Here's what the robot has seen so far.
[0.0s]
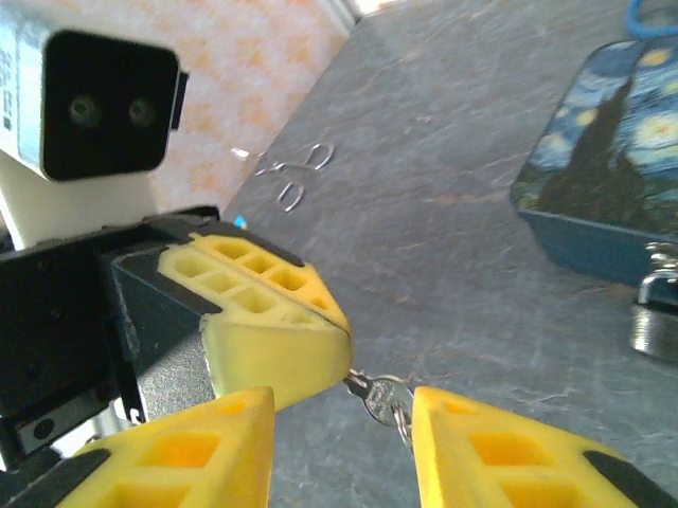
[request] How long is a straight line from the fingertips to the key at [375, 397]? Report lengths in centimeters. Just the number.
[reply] 2.7
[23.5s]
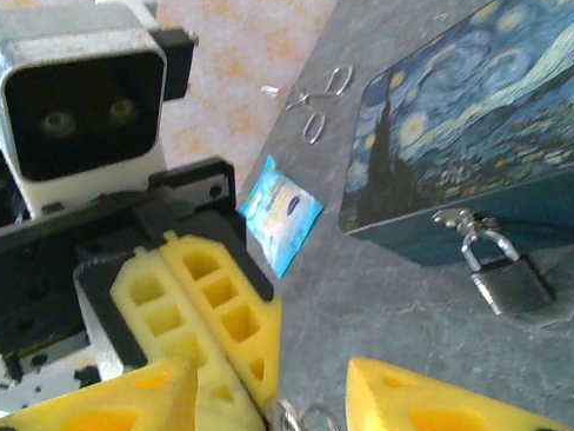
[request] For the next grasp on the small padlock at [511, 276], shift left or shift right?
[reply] right
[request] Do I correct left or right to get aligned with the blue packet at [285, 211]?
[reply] right
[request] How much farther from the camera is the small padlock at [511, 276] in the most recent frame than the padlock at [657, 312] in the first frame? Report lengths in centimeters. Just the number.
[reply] 3.2
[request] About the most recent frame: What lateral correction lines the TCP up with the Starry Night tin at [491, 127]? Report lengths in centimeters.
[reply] right: 10.8
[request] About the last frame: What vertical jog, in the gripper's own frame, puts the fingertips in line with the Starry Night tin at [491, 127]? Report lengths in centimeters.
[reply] up: 0.8
